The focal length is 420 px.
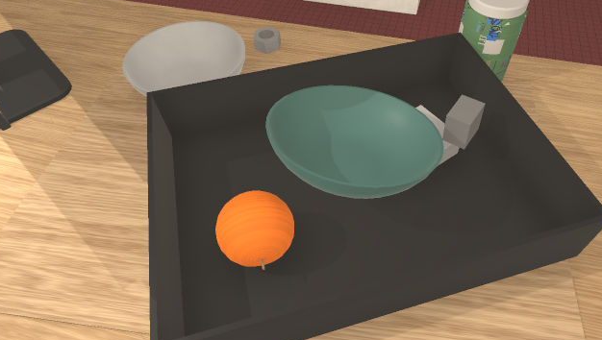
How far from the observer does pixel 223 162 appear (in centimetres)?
52.6

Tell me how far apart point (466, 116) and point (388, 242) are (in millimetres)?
161

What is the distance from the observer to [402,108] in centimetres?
47.9

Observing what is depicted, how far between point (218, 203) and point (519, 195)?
343 millimetres

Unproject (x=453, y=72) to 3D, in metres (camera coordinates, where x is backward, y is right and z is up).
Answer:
(-0.570, 0.213, 0.137)

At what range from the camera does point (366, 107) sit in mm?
498

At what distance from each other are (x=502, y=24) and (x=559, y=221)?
0.244 m

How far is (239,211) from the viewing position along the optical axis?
1.277 feet

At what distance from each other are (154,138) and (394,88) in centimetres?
32.0

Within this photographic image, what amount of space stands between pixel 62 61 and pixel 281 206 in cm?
49.2

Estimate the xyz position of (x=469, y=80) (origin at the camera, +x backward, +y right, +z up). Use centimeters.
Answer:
(-53.1, 22.1, 11.8)

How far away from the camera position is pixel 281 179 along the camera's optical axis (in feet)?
1.648

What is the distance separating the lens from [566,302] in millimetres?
383

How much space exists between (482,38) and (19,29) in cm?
74.3

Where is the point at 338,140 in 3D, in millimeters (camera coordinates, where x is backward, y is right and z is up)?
(-485, 44, 34)

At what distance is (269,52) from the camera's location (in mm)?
664

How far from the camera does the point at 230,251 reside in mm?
393

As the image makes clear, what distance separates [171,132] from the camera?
0.554 meters
